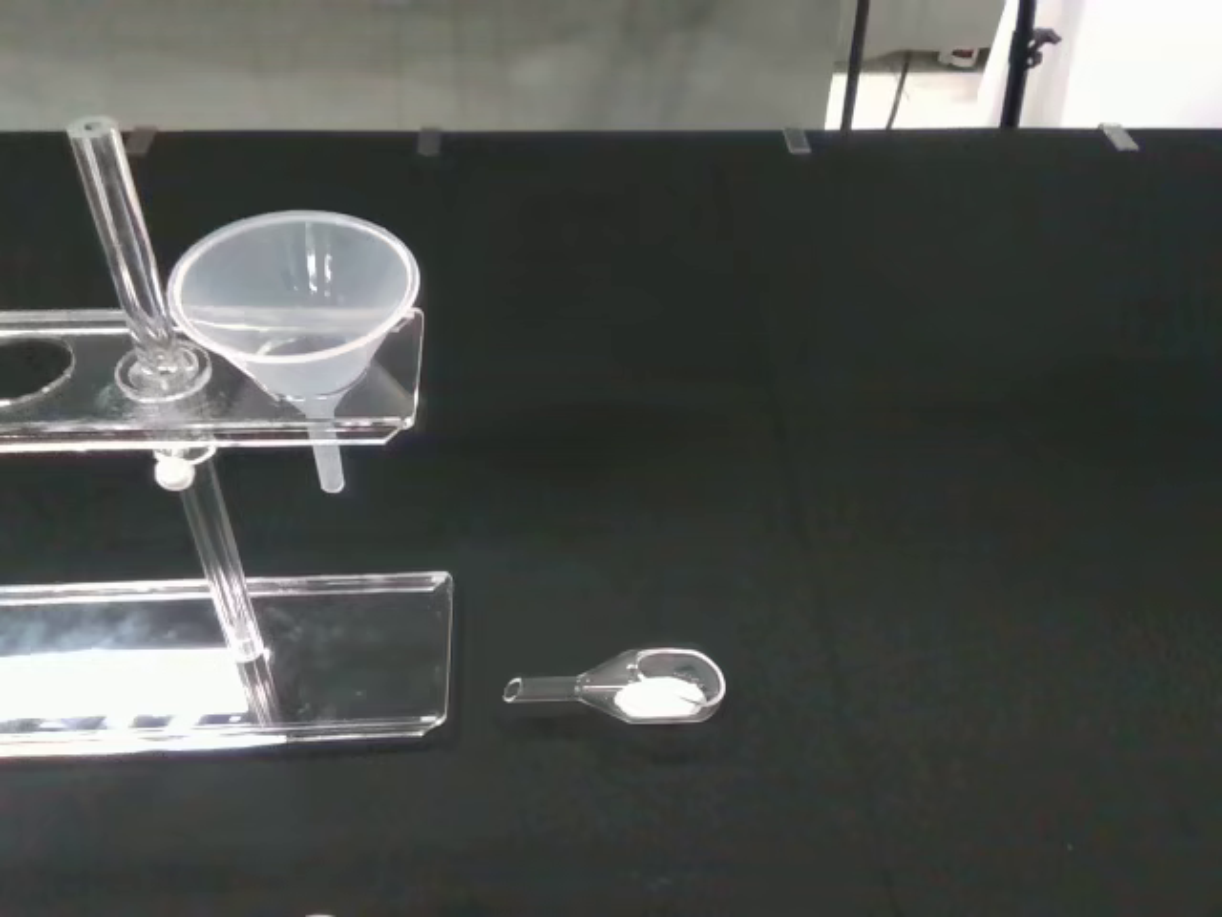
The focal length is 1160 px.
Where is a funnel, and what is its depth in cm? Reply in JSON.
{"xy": [294, 295], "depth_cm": 47.2}
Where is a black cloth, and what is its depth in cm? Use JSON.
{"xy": [850, 419], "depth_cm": 73.3}
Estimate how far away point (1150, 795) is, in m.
0.54
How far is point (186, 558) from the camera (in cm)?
62.9
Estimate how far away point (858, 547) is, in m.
0.65
